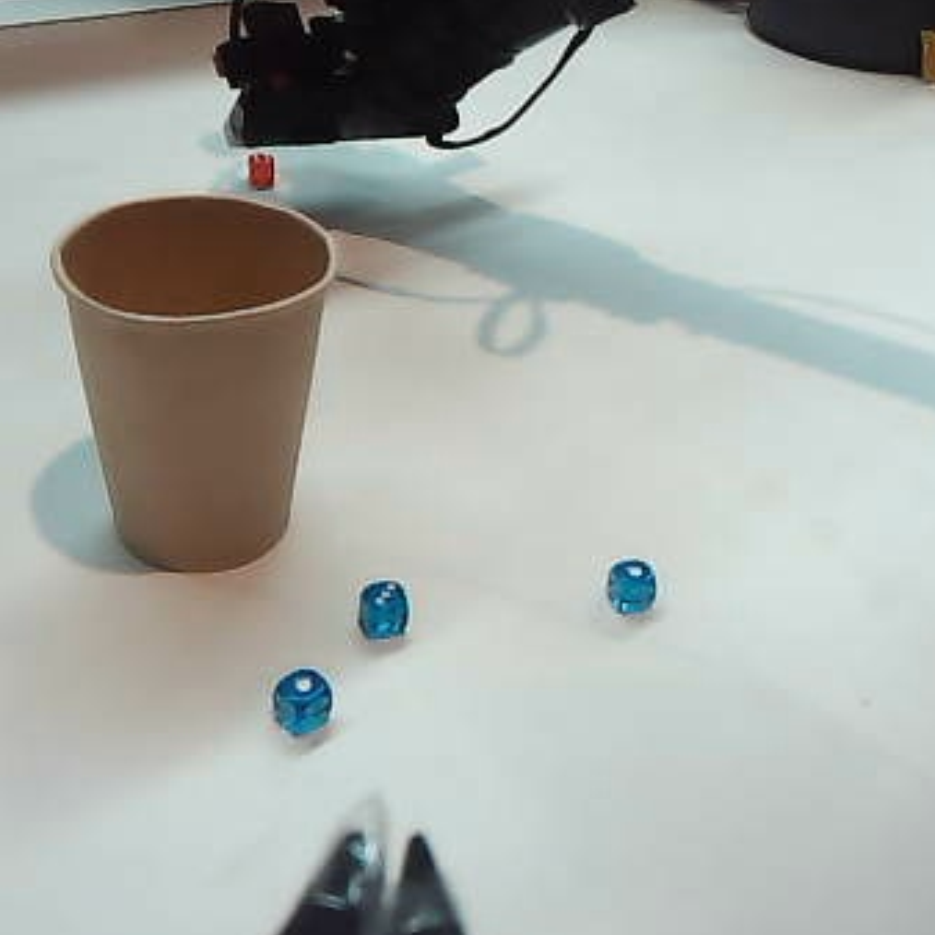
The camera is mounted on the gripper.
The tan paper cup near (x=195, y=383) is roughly 6.0cm across.
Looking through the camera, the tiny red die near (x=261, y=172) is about 60.6cm away.
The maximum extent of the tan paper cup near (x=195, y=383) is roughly 11.2cm.
